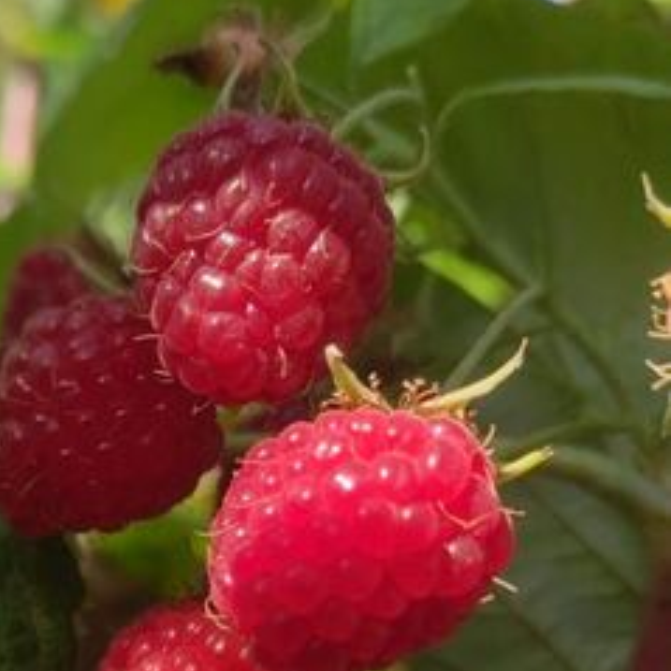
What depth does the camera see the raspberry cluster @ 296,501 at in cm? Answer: approx. 23 centimetres
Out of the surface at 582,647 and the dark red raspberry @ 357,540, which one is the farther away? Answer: the surface at 582,647
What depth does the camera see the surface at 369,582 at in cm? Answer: approx. 23 centimetres
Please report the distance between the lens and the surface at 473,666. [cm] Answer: approx. 29 centimetres
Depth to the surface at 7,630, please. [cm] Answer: approx. 26 centimetres
